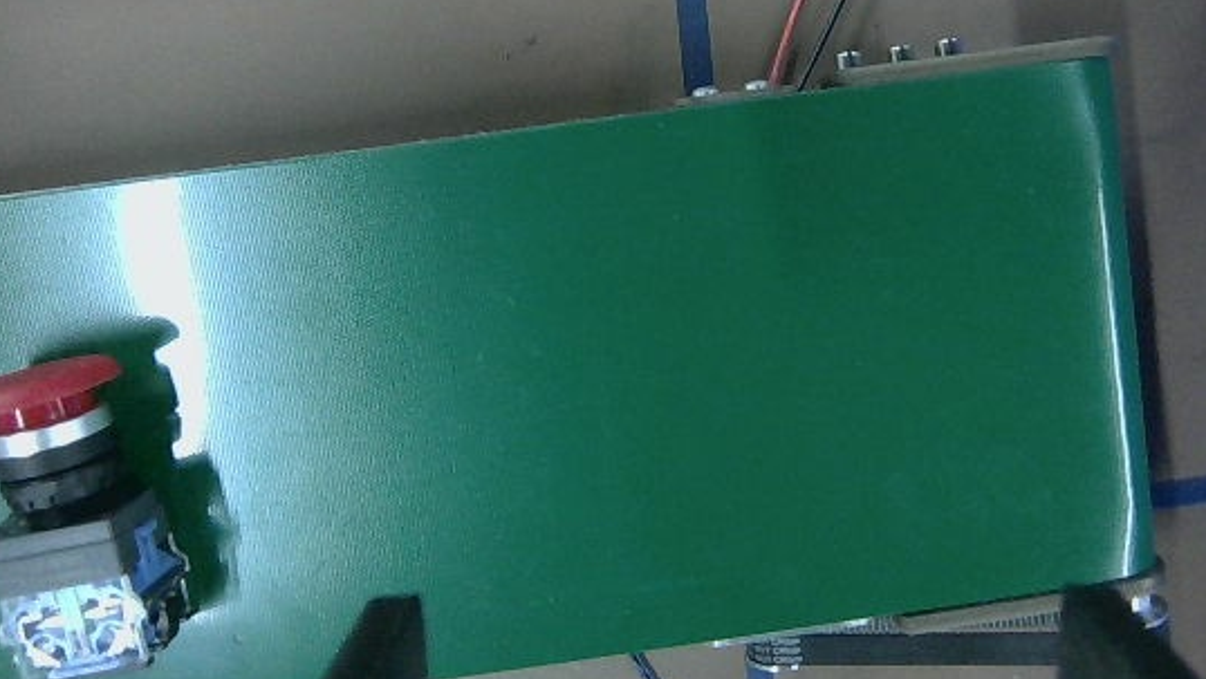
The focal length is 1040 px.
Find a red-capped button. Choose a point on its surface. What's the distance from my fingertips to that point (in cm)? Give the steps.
Where the fingertips would meet: pixel (735, 615), depth ≈ 16.0 cm
Red-capped button: pixel (43, 395), depth ≈ 26.7 cm
Forward = object depth - fingertip depth = 26.7 - 16.0 = 10.7 cm
Right of the fingertips ≈ -17.0 cm
Down from the fingertips ≈ -1.8 cm
Distance = sqrt(forward^2 + right^2 + down^2) = sqrt(10.7^2 + (-17.0)^2 + (-1.8)^2) = 20.2 cm
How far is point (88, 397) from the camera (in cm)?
27.6
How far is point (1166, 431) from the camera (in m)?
0.370
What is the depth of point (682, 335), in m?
0.288
